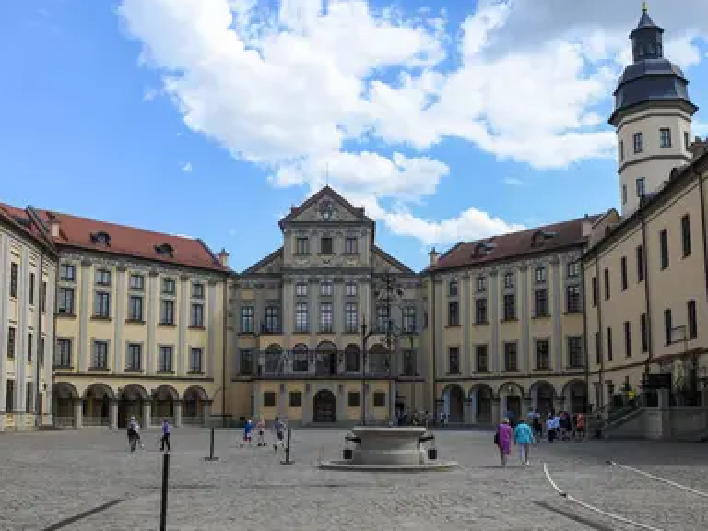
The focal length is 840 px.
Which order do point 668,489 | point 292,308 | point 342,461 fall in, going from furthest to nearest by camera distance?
point 292,308, point 342,461, point 668,489

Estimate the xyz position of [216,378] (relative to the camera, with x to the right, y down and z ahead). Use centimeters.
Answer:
(-1147, 948, 6994)

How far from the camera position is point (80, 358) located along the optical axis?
6260cm

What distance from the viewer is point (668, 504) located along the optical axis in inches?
549

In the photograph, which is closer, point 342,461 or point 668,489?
point 668,489

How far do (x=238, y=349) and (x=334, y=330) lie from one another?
866 centimetres

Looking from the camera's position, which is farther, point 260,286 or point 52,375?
point 260,286

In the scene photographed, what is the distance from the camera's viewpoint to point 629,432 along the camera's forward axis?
3990 cm

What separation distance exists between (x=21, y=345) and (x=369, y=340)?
29.3 metres

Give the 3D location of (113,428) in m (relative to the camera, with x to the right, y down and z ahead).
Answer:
(-17.57, 11.92, 61.13)

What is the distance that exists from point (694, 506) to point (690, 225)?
28.2 m

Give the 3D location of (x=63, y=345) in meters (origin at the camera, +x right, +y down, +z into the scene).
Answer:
(-21.55, 5.96, 62.21)

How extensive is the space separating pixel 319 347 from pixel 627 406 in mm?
32636

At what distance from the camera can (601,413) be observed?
46363 mm

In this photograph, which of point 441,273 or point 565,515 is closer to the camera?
point 565,515

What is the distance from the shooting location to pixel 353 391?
68431 millimetres

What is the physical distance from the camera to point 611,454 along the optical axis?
28.0 metres

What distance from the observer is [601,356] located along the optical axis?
56016 millimetres

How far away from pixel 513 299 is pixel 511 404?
839cm

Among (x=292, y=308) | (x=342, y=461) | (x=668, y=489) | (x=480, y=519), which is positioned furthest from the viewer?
(x=292, y=308)

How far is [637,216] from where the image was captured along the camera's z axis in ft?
154

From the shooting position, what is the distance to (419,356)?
73.8 meters

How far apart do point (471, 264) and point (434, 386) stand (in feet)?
35.6
